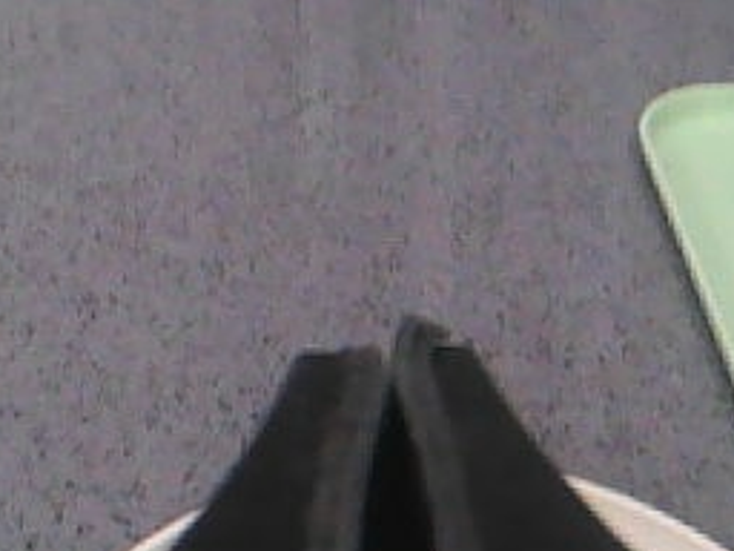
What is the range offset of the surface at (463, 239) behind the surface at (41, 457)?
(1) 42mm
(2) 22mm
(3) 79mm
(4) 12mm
(3) 79mm
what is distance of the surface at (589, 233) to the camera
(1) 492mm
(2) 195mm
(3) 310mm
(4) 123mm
(1) 492mm
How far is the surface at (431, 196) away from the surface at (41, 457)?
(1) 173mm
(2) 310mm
(1) 173mm
